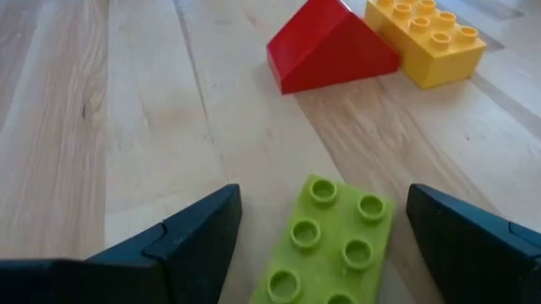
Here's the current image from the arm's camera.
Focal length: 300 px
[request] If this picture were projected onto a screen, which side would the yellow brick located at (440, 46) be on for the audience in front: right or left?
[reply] right
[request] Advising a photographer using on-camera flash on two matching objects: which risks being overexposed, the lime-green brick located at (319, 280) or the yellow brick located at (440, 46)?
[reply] the lime-green brick
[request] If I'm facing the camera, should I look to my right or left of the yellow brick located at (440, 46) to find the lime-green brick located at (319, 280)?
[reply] right
